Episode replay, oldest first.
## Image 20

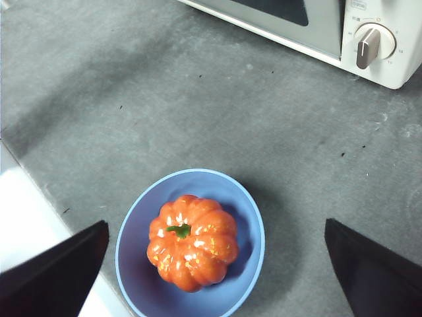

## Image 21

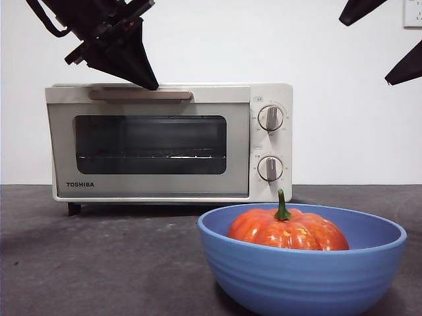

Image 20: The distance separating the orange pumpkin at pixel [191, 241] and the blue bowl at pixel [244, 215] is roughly 2.5 in.
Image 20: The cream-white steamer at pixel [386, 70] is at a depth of 10.8 in.
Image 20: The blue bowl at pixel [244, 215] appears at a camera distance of 11.4 in.
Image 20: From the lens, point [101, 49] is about 19.8 in away.
